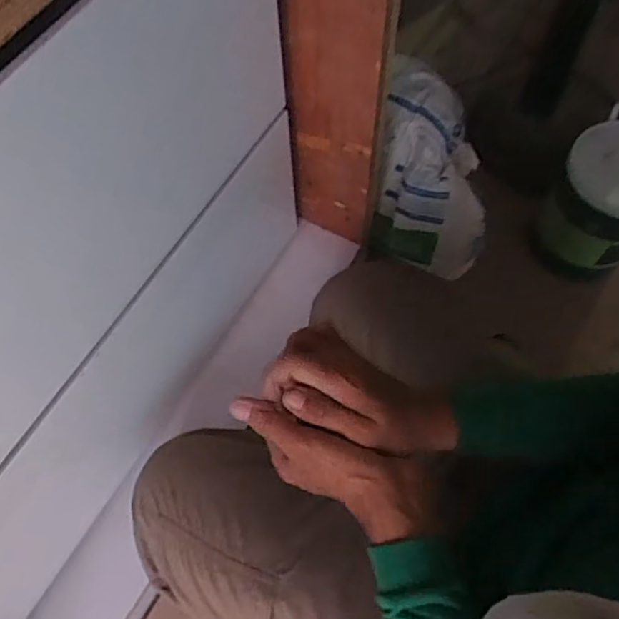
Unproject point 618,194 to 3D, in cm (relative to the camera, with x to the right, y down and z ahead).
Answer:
(44.4, -16.5, 82.4)

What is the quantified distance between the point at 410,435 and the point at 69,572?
551 mm

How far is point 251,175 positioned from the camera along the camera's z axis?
2.679ft

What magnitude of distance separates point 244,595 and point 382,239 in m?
0.62

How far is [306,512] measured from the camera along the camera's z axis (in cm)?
57.1

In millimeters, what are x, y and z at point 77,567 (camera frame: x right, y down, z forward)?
(-310, 345, 767)

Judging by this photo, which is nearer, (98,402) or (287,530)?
(287,530)

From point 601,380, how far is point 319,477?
281 mm

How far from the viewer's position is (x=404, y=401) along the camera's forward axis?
0.49m

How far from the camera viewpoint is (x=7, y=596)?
0.68 metres

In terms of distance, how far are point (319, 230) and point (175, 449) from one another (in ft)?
1.43

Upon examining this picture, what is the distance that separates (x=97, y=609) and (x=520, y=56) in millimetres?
1324

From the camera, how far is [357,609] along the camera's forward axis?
51.3 cm

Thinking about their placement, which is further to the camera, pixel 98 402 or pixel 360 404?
pixel 98 402

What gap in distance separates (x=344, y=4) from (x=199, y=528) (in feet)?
1.87

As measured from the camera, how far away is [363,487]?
0.44 metres

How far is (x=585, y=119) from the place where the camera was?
3.424 ft

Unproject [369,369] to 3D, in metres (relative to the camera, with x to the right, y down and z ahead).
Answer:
(0.053, 0.053, 0.499)

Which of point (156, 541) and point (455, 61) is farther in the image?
point (455, 61)

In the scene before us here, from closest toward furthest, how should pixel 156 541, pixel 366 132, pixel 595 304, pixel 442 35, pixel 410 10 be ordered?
1. pixel 156 541
2. pixel 366 132
3. pixel 595 304
4. pixel 410 10
5. pixel 442 35

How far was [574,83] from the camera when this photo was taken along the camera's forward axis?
101.4 cm

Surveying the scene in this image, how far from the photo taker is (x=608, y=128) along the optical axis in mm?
894

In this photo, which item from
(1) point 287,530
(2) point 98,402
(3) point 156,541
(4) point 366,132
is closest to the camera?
(1) point 287,530
